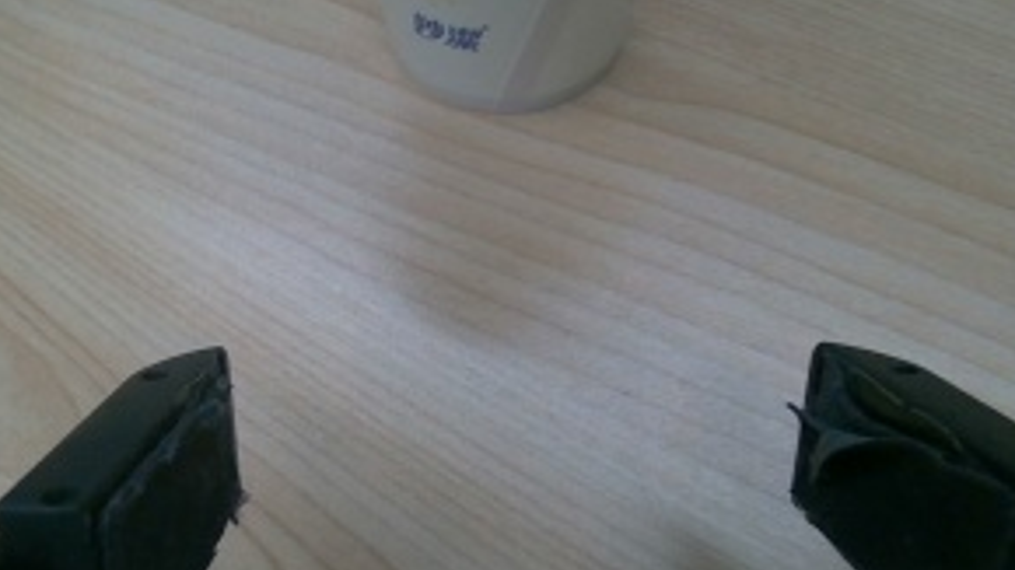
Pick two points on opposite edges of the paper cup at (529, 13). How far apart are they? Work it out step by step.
Real span ≈ 5.0 cm
Opposite edges: (383, 13), (631, 13)
Span in pixels = 631 - 383 = 248 px
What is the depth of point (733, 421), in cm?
13.0
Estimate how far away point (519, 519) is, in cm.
12.4
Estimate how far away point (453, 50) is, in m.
0.153
